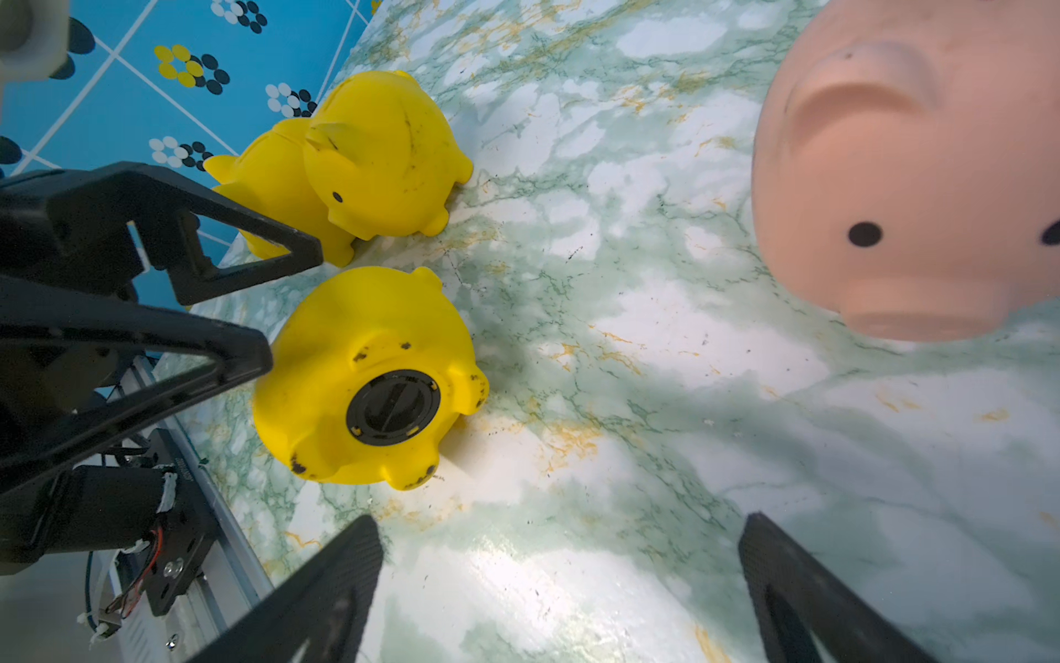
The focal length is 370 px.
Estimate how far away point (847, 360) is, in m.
0.160
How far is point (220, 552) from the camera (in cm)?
29.0
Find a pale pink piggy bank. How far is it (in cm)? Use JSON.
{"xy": [907, 185], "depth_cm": 9.5}
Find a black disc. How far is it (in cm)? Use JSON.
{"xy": [392, 410], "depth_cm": 18.3}
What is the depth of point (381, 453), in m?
0.185
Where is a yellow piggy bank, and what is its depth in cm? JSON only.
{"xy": [388, 162], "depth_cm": 25.8}
